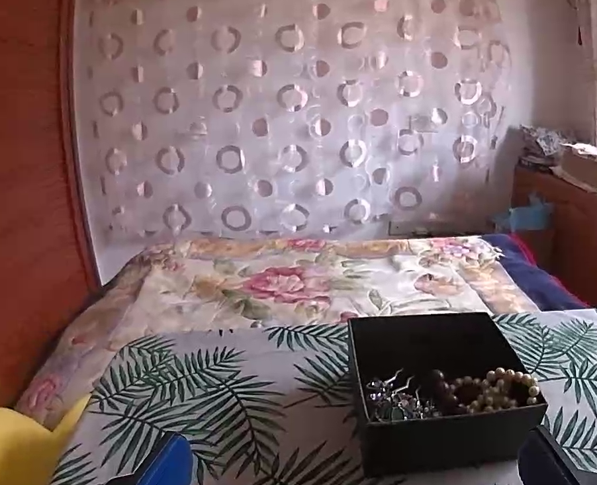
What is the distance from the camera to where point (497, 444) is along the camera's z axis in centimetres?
22.9

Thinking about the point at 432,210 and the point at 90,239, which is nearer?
the point at 90,239

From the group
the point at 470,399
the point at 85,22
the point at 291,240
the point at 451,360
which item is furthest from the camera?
the point at 85,22

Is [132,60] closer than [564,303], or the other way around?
[564,303]

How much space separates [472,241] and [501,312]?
0.563 metres

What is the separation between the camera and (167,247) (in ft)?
4.715

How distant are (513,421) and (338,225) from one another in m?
2.038

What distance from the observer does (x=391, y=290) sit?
1.154m

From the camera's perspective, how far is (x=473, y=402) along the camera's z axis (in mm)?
268

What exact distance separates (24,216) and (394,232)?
185.5cm

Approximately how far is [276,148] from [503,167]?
128.6cm

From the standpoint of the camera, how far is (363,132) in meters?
2.094

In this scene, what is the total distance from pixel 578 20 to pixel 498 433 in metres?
2.718

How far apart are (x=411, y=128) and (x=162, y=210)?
1.407 m

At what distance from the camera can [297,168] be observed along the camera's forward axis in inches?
84.41

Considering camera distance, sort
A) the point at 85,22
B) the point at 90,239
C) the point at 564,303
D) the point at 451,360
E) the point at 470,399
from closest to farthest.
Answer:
the point at 470,399
the point at 451,360
the point at 564,303
the point at 90,239
the point at 85,22

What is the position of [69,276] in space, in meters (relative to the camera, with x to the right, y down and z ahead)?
(-0.719, 0.074, 1.132)

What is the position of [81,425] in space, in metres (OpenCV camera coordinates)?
(-0.201, 0.150, 0.300)

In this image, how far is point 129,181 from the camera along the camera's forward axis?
2117 mm

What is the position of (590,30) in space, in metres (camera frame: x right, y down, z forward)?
(1.477, -1.258, 1.572)

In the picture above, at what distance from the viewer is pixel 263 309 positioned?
1056mm

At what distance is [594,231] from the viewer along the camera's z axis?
147.0 centimetres

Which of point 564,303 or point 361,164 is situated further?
point 361,164
